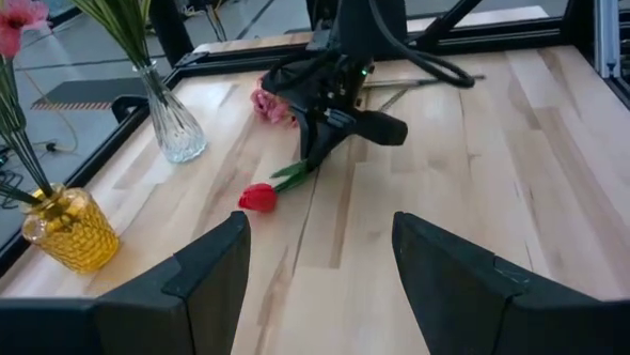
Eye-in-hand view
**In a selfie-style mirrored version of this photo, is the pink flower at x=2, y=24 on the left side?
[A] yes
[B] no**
B

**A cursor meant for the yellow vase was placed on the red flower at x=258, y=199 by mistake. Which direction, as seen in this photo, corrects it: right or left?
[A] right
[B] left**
B

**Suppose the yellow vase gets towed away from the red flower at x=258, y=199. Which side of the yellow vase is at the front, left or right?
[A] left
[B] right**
A

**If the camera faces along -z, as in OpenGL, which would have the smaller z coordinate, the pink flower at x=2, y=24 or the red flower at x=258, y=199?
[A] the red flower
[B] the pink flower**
A

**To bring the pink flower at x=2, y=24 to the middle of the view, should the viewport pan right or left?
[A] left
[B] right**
A

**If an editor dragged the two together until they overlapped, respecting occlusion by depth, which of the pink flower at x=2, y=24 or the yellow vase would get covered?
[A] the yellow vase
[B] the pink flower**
A

